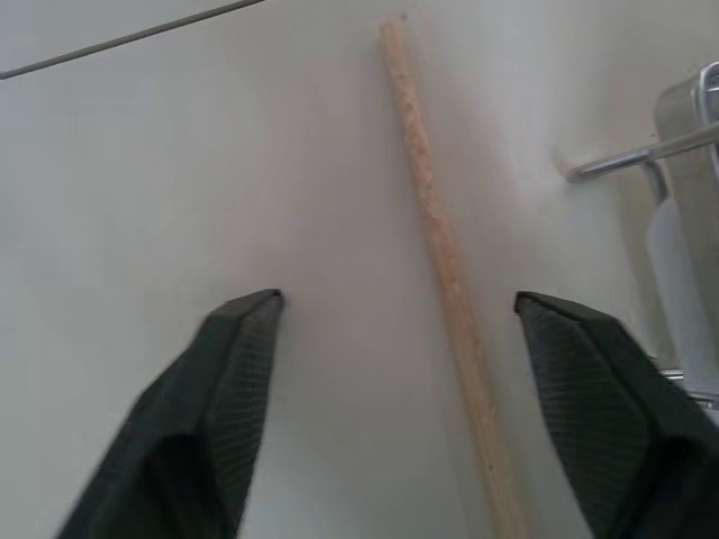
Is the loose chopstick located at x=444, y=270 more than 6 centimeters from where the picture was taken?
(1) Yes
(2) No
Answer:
1
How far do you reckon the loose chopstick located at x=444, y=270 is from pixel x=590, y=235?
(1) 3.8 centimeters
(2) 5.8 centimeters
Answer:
1
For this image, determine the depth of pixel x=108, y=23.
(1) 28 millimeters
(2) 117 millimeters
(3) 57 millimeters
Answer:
2
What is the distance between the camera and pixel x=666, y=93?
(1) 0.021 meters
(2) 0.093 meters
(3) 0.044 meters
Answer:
2
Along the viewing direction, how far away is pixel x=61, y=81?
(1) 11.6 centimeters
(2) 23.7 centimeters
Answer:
1
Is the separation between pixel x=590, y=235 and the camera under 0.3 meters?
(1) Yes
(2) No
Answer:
1
